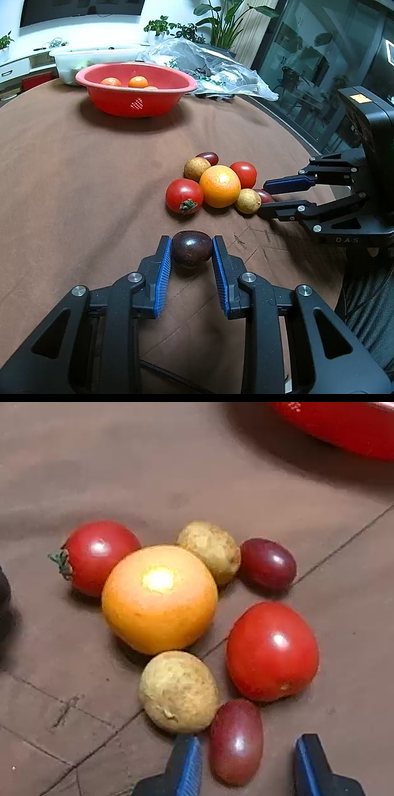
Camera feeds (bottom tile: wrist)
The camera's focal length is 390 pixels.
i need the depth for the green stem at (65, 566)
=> Close to 13.5 cm.
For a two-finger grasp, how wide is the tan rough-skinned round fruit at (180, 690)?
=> Something like 2.7 cm.
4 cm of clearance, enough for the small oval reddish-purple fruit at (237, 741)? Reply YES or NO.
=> YES
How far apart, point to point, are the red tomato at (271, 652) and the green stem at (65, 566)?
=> Looks like 8.4 cm.
